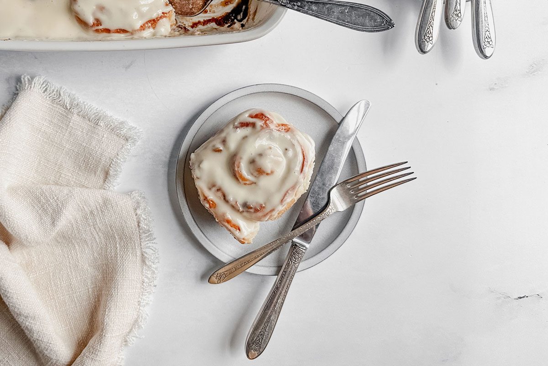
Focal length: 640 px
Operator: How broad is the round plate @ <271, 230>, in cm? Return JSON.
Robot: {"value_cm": 15.8}
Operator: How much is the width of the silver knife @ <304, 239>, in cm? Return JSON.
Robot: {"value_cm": 1.7}
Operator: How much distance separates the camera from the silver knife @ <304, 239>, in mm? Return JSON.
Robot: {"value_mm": 529}
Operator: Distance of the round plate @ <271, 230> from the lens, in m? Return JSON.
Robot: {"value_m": 0.540}
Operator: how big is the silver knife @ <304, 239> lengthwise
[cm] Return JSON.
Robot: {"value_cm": 23.1}
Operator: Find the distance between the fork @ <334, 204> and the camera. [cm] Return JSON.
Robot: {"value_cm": 52.4}
